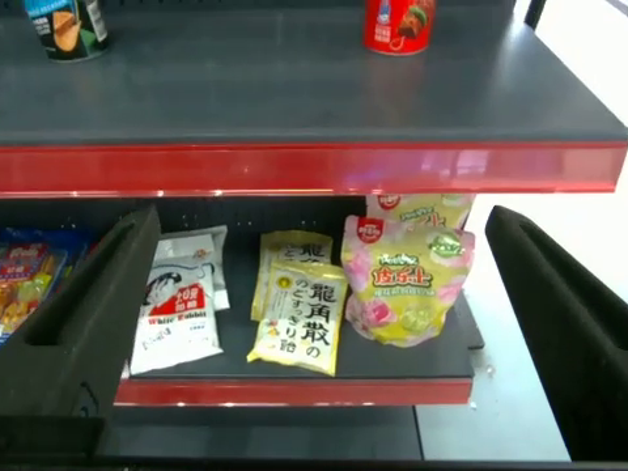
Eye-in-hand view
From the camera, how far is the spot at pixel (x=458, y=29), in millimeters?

490 mm

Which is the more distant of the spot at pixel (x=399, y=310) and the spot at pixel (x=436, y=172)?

The spot at pixel (x=399, y=310)

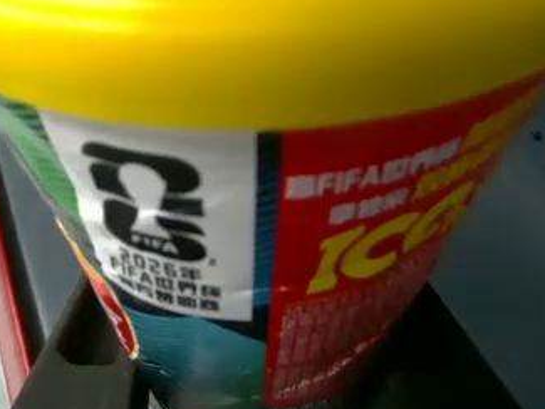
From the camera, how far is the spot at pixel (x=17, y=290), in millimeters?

271 mm

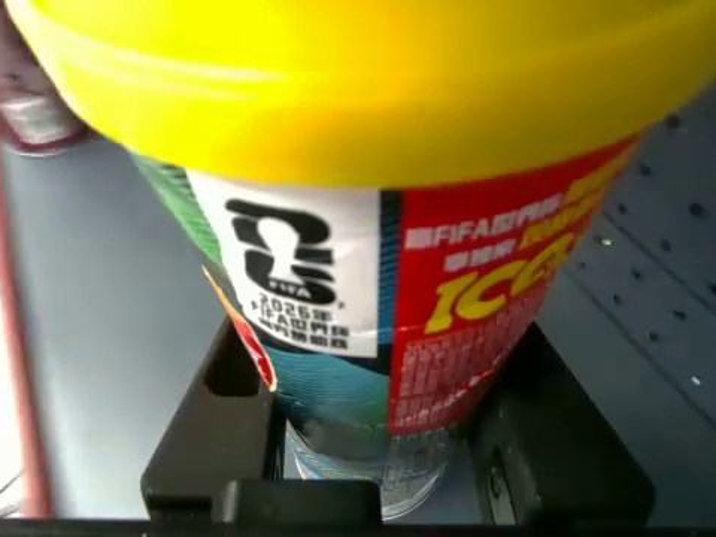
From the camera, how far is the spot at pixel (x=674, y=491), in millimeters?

230 mm

